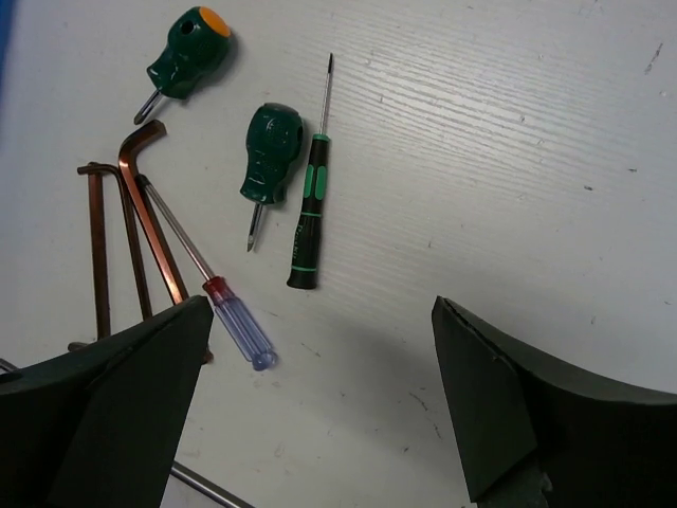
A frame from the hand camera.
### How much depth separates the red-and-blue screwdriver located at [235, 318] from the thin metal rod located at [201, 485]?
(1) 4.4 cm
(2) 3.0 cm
1

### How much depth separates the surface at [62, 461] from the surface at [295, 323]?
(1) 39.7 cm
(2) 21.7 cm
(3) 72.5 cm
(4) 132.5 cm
2

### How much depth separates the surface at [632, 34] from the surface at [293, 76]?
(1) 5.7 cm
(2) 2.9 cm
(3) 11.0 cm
1

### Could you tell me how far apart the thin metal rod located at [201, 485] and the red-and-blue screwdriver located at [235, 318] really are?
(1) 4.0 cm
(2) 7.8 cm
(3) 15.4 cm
3

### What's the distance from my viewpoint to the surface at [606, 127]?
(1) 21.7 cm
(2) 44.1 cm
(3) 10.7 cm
1

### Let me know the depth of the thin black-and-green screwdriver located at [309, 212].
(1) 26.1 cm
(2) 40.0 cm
1

